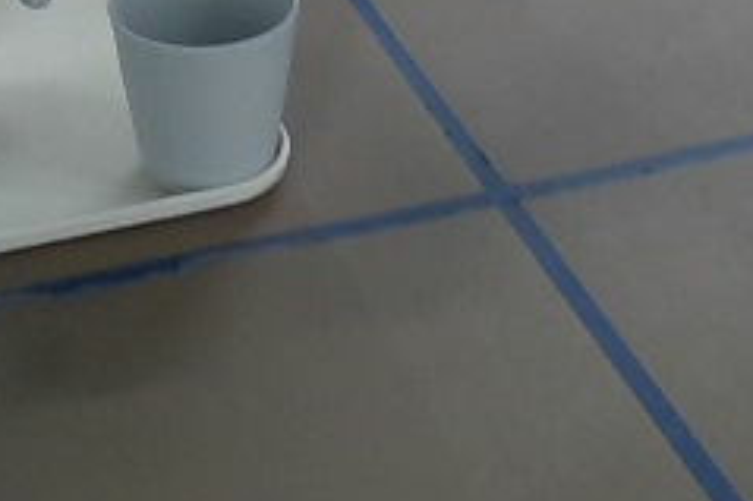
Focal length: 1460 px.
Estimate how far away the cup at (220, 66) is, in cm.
60.1
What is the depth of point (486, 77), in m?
0.717
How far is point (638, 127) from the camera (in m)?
0.681
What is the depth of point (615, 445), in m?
0.516
